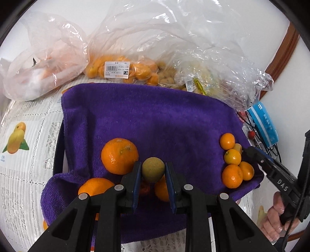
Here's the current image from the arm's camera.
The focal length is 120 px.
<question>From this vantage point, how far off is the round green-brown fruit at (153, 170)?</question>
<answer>0.107 m</answer>
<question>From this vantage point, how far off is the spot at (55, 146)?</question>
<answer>0.127 m</answer>
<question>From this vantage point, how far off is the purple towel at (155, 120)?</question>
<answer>0.195 m</answer>
